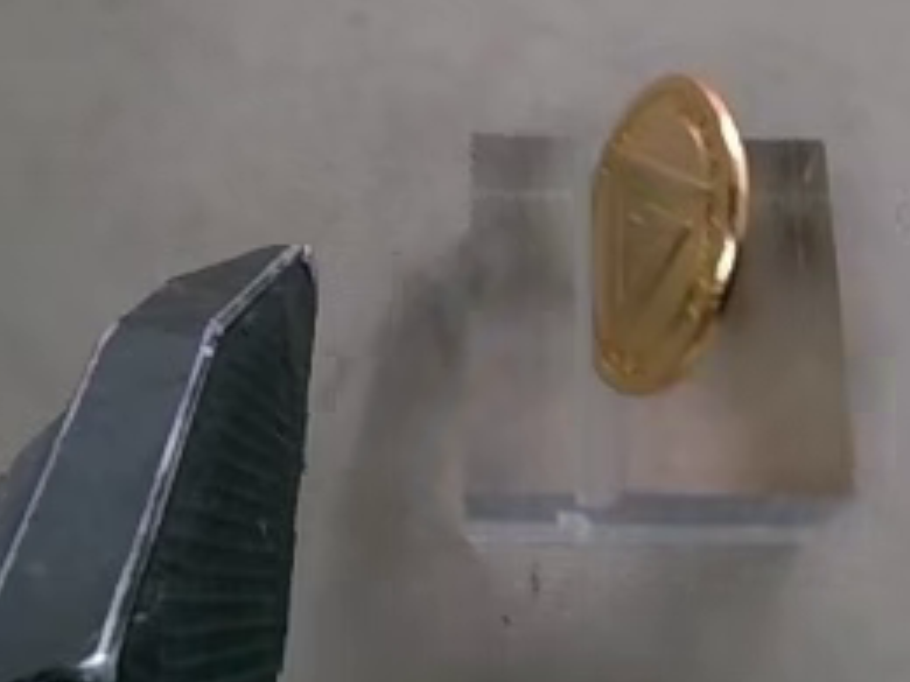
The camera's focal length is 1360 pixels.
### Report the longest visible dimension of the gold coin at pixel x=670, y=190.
Approx. 27 millimetres.

